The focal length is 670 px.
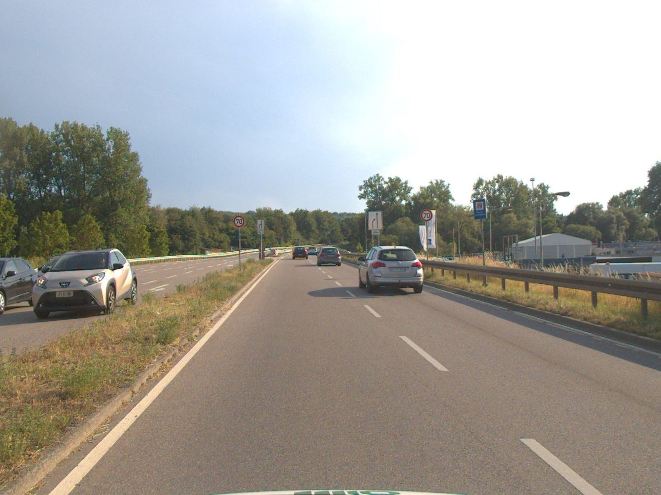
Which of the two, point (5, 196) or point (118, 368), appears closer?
point (118, 368)

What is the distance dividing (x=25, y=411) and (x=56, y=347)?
4.12 metres

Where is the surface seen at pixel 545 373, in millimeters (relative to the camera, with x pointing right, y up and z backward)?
(2601, -1448, -8138)

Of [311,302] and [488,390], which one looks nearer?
[488,390]

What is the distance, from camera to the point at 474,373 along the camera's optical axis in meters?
8.14

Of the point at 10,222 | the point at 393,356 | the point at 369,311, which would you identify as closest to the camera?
the point at 393,356

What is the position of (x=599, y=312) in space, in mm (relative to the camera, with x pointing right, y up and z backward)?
(5152, -1198, -12939)

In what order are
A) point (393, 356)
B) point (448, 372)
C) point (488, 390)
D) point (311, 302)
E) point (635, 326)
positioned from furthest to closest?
point (311, 302), point (635, 326), point (393, 356), point (448, 372), point (488, 390)

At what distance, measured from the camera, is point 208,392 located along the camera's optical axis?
22.9 feet

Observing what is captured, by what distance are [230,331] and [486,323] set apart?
5099 millimetres

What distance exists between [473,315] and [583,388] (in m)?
7.73

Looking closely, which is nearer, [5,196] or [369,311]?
[369,311]

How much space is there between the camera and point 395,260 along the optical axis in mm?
20498

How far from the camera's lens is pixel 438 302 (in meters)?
18.0

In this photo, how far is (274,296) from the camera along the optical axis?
2050cm

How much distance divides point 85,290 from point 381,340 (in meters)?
7.60

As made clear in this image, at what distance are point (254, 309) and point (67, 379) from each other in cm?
997

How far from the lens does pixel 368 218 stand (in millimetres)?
59303

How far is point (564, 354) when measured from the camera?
9.49 m

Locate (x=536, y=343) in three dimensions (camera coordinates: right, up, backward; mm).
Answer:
(3238, -1444, -10595)

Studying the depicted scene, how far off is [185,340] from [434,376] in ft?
13.6

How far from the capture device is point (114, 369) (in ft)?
23.1

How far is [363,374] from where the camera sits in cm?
807
